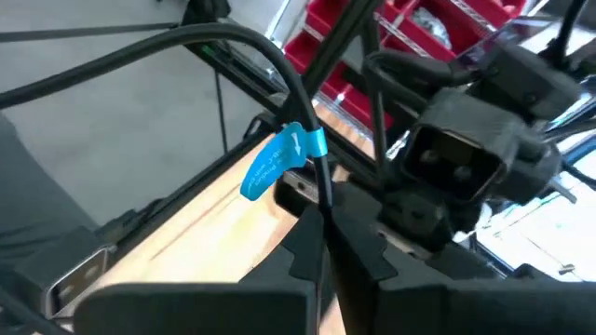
the surface at column 227, row 151 rearward offset from the surface at column 315, row 248: 39.1 centimetres
closer: the surface at column 190, row 203 or the surface at column 548, row 114: the surface at column 548, row 114
the surface at column 24, row 73 camera depth: 126.7 centimetres
the surface at column 180, row 224 distance from viewpoint: 31.4 centimetres
the surface at column 226, row 273 distance to camera: 30.4 centimetres
